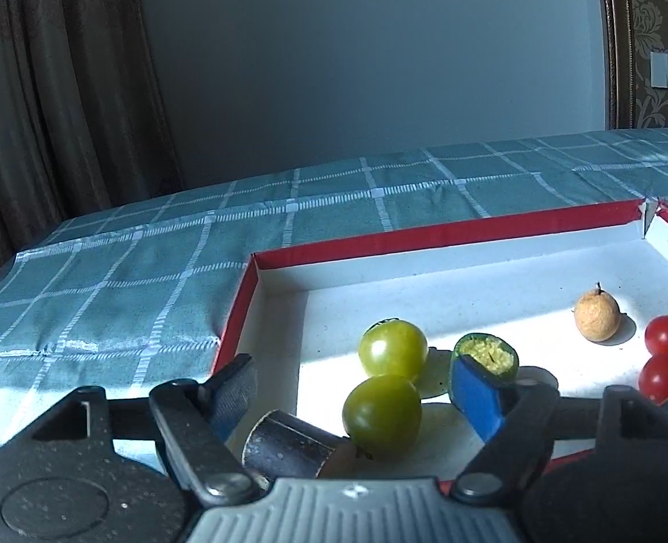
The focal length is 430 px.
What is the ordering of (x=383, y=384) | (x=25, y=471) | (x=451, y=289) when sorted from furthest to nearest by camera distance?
(x=451, y=289), (x=383, y=384), (x=25, y=471)

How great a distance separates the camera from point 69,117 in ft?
2.530

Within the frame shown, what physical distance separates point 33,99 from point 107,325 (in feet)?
2.432

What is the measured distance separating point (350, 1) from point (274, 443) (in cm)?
105.9

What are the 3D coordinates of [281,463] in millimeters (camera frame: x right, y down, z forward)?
(-20, 71, 148)

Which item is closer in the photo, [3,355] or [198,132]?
[3,355]

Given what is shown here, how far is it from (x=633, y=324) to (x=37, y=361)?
1.361 feet

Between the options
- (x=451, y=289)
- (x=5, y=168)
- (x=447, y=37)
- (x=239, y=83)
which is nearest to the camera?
(x=451, y=289)

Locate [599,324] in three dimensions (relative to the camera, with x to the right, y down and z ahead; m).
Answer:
(0.143, 0.030, 0.199)

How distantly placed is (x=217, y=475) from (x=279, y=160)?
117.0cm

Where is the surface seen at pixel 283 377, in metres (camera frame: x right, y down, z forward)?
(-0.028, 0.058, 0.232)

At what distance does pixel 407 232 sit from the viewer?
0.948 ft

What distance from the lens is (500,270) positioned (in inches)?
11.14

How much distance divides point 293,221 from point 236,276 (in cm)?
10.5

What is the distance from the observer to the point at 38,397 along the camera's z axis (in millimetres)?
235

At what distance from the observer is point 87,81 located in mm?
897

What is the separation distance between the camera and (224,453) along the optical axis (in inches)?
2.86

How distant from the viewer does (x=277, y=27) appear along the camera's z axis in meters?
0.983

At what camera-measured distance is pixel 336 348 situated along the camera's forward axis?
0.246m

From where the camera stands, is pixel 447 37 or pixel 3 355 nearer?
pixel 3 355

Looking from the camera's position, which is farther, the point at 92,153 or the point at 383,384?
the point at 92,153

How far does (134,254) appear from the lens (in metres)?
0.411

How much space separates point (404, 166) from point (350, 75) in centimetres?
61.9
